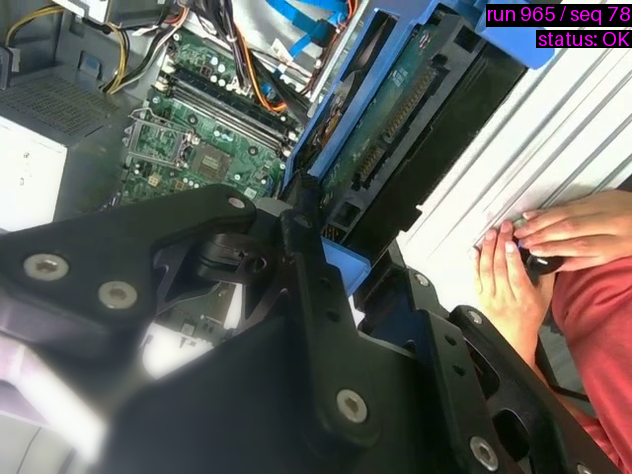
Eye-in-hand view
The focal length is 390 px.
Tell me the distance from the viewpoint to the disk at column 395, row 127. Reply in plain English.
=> Its depth is about 114 mm.
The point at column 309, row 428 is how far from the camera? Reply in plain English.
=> It's roughly 64 mm from the lens.
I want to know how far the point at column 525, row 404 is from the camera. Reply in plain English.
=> Estimated at 97 mm.
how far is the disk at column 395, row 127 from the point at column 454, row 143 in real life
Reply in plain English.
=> Around 17 mm.
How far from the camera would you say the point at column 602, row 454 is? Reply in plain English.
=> Somewhere near 87 mm.
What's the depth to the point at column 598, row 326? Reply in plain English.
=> Close to 677 mm.
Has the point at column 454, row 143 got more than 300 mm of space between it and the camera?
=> no
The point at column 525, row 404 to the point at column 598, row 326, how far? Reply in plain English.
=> Roughly 740 mm.
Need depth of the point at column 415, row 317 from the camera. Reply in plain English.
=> Its depth is about 108 mm.
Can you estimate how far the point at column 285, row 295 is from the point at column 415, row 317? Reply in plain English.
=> Approximately 39 mm.
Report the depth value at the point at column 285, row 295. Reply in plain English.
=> Close to 94 mm.
